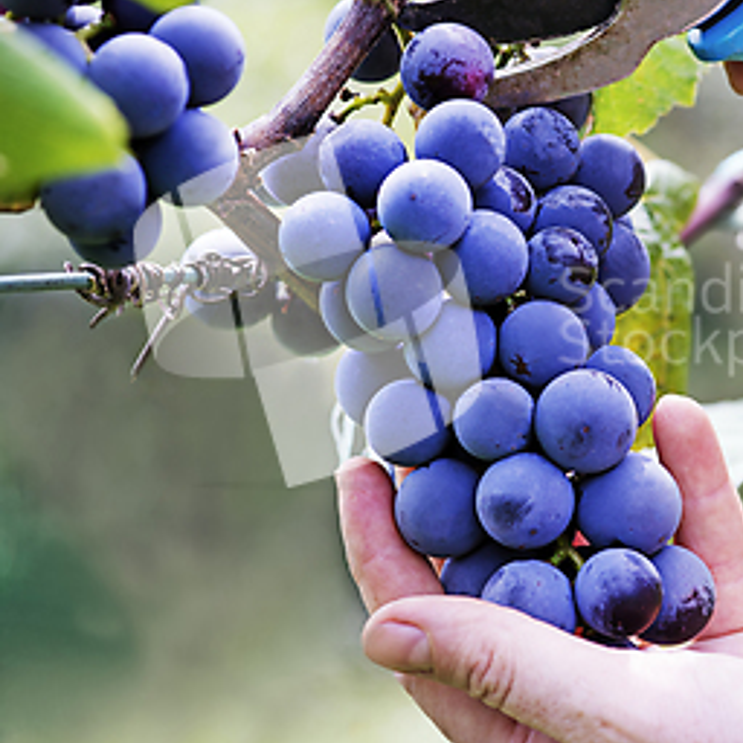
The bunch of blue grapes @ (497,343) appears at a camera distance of 28 cm.
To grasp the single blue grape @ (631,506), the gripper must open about 2 cm.
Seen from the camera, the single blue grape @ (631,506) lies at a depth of 28 cm.
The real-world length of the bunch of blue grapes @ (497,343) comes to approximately 12 cm.
